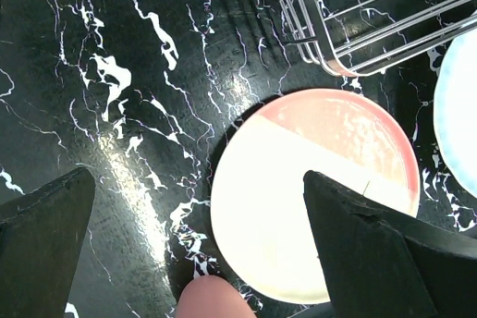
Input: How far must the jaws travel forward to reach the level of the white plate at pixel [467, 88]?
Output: 0.163m
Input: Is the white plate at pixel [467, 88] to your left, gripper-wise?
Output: nope
